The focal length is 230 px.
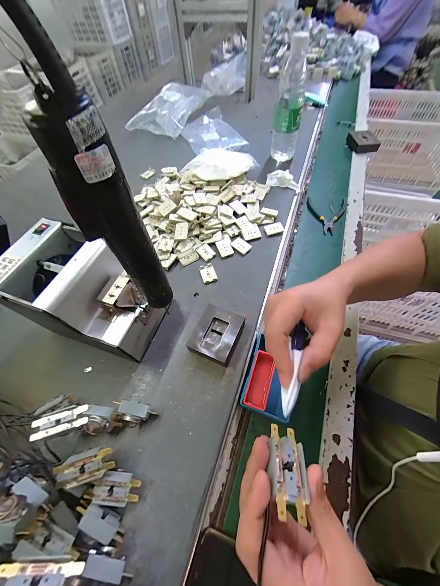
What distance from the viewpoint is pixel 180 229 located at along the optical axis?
18.30 inches

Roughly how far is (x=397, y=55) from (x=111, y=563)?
281.2 centimetres

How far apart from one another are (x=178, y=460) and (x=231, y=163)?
57.1 cm

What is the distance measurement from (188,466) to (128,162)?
30.42 inches

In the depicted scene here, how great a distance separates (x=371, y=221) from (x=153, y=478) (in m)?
1.00

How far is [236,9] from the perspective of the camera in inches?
26.84

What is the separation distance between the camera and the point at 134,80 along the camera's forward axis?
1.85 metres

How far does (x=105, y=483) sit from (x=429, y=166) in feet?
5.94

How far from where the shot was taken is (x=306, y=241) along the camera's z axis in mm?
516

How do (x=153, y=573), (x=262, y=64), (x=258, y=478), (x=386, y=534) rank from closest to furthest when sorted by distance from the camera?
(x=258, y=478), (x=153, y=573), (x=386, y=534), (x=262, y=64)

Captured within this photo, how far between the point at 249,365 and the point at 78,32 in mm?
2672

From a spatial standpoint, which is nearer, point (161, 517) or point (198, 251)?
point (161, 517)

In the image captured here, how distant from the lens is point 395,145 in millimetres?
1164

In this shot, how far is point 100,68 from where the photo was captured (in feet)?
5.43

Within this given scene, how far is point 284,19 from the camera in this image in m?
0.96

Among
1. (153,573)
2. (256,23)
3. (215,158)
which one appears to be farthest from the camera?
(256,23)

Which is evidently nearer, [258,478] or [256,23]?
[258,478]

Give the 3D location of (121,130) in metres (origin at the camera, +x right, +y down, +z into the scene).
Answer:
(-0.302, -0.496, 0.693)

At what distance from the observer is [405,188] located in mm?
1279

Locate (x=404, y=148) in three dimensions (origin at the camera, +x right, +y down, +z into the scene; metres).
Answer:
(0.953, -0.748, 1.171)

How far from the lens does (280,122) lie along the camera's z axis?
529 mm

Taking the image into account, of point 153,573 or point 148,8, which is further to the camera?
point 148,8

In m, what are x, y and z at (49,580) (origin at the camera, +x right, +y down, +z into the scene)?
(-0.131, 0.221, 0.174)
